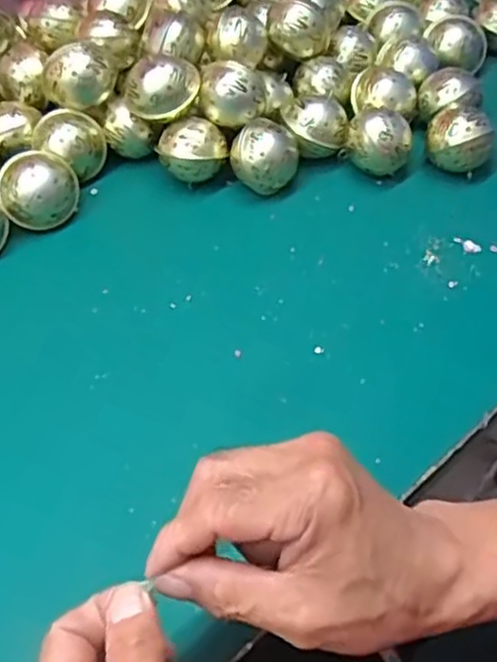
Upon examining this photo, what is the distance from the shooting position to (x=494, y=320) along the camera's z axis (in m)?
0.529

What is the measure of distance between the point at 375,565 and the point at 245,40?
1.604 feet

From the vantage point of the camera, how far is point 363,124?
1.946 ft

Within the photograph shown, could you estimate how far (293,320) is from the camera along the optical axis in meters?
0.532

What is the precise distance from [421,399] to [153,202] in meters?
0.289

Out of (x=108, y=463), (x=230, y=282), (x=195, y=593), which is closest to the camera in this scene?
(x=195, y=593)

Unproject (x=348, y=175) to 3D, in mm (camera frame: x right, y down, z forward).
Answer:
(89, -138, 629)

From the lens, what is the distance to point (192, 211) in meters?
0.609

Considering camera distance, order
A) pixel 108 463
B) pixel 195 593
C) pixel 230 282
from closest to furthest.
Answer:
pixel 195 593 → pixel 108 463 → pixel 230 282

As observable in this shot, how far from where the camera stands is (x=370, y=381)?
19.51 inches

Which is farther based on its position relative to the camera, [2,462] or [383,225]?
[383,225]

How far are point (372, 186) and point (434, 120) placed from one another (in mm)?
78

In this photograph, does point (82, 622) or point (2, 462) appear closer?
point (82, 622)

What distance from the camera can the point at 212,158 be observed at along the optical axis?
1.955ft

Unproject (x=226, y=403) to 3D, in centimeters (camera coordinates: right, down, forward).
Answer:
(-1.4, 4.6, 49.2)

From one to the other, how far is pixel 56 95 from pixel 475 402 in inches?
17.02

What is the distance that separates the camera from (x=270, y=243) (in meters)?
0.579

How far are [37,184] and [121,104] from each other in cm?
10.9

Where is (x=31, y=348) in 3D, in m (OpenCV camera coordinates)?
(-0.154, 0.011, 0.526)

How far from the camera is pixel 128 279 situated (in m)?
0.563

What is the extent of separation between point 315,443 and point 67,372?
23.6 centimetres

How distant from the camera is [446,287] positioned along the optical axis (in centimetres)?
53.9

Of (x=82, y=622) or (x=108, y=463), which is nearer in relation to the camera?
(x=82, y=622)
